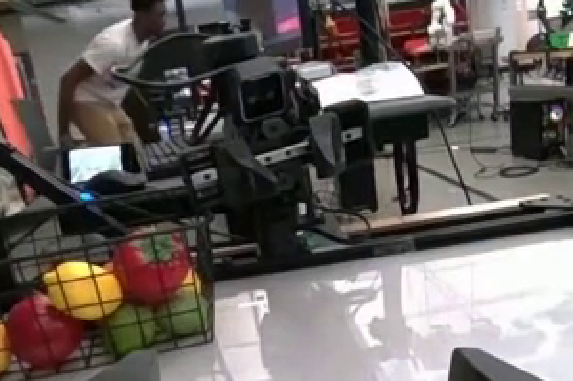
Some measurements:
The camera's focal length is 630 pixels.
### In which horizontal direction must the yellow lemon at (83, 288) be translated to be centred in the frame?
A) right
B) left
A)

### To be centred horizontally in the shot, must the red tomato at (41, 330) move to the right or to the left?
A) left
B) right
B)

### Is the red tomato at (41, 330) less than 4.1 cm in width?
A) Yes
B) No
B)

